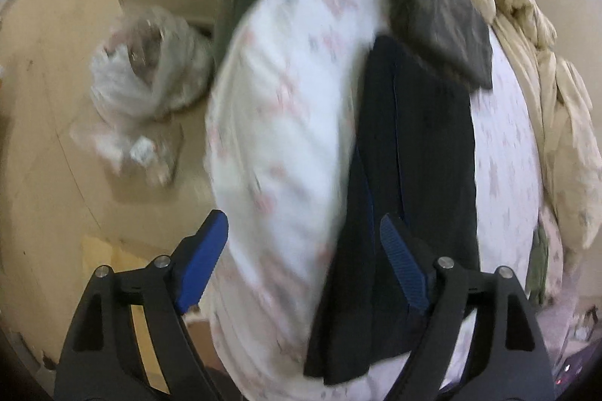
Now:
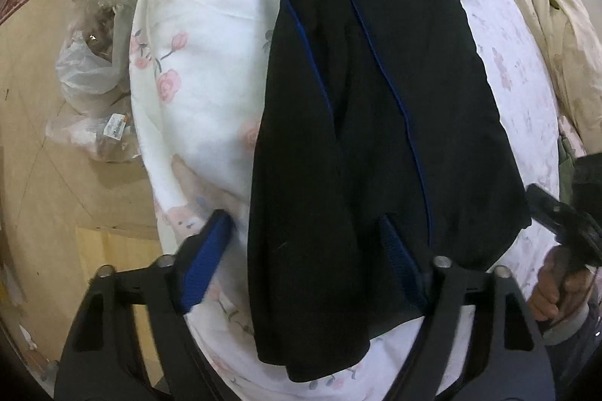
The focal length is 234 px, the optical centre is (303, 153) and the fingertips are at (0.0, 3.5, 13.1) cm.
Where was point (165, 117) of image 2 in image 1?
[260, 226]
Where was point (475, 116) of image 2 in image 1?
[458, 231]
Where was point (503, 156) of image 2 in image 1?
[471, 258]
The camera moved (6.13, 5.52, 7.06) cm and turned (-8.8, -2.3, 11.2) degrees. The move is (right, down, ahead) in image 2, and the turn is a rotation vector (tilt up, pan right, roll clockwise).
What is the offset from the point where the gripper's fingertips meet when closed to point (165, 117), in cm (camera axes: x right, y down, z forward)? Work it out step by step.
In image 1: (260, 226)
Lens distortion: too large to triangulate
Estimated depth ≈ 11.2 cm
Right of the camera ≈ -7.6 cm
Down from the camera ≈ -2.0 cm
Offset = (right, down, depth) - fingertips = (-7.6, -2.0, 11.2) - (0.0, 3.5, 13.1) = (-7.6, -5.5, -1.9) cm
Between the fingers? no
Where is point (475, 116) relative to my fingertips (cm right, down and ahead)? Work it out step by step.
In image 1: (458, 231)
Lens distortion: too large to triangulate
Estimated depth ≈ 15.7 cm
Right of the camera ≈ 14.7 cm
Down from the camera ≈ -3.2 cm
Offset = (right, down, depth) - fingertips = (14.7, -3.2, 15.7) - (0.0, 3.5, 13.1) = (14.7, -6.7, 2.6) cm
Between the fingers? no
